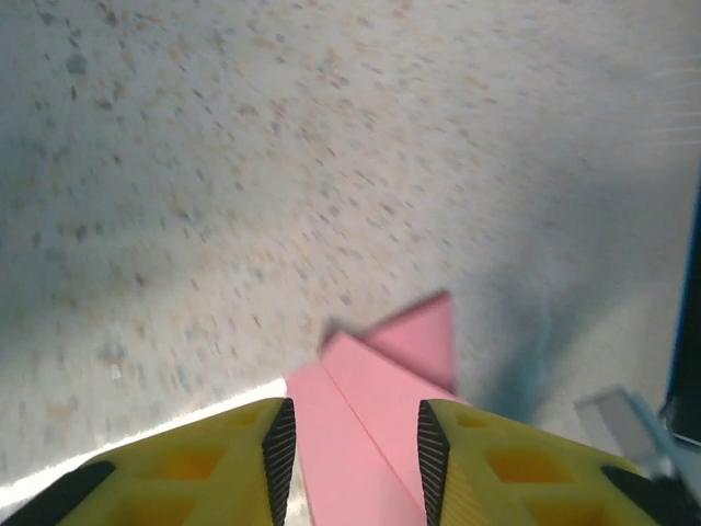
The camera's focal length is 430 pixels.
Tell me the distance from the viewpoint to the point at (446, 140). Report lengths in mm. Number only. 191
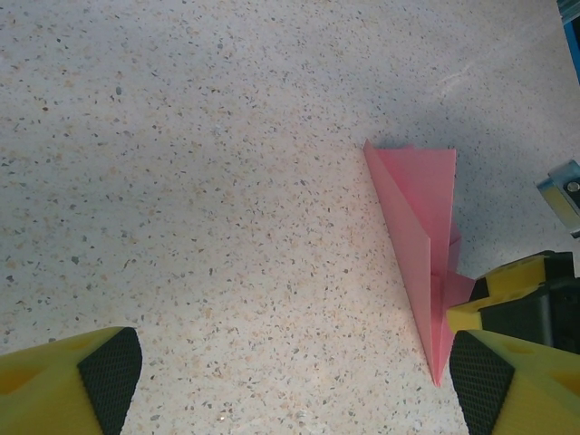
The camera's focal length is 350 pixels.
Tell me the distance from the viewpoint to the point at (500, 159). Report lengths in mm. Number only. 419
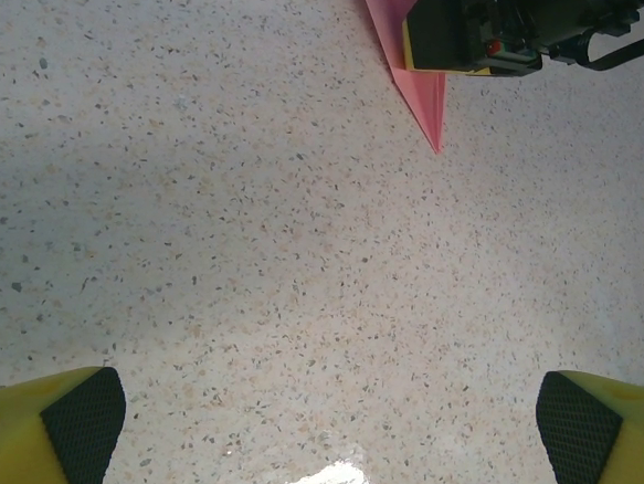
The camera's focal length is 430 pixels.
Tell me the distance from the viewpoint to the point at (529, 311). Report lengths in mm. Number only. 332
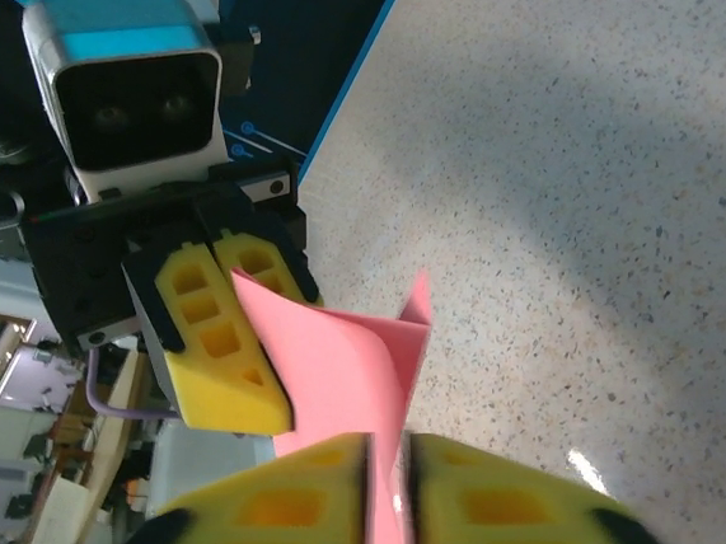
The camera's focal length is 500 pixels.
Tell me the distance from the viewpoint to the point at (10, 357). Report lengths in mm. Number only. 3644
